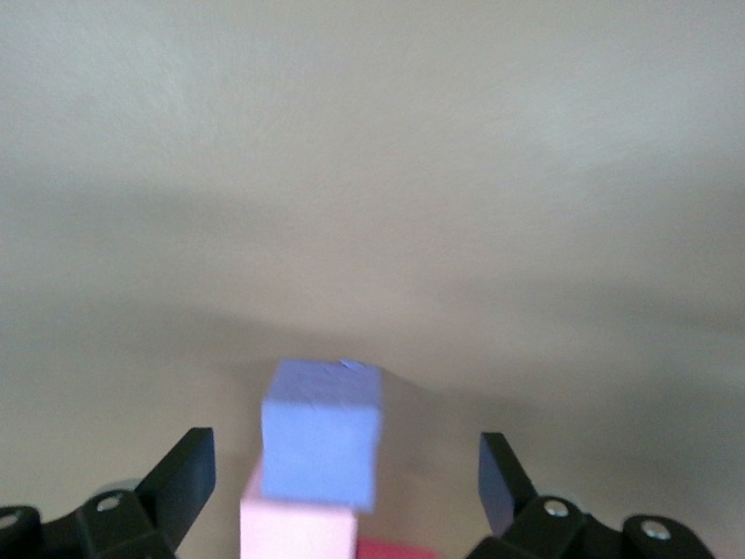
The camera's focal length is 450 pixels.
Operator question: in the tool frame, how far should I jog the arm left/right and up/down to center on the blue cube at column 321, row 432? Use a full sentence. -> To center the blue cube at column 321, row 432 on the tool axis, the gripper moves 1.9cm left and 2.4cm down.
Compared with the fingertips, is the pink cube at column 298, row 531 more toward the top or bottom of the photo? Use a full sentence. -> The pink cube at column 298, row 531 is closer to the bottom edge than the fingertips.
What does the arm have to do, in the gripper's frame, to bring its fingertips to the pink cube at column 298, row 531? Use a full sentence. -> The three-part move needed to put the fingertips on the pink cube at column 298, row 531 is 3.4cm left, 8.7cm down and 8.4cm forward.
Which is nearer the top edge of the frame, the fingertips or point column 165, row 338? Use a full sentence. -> Point column 165, row 338 is nearer the top of the frame than the fingertips.
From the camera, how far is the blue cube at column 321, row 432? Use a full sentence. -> From where the picture was taken, the blue cube at column 321, row 432 is about 24.2cm away.
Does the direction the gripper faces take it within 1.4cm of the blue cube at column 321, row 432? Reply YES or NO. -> NO
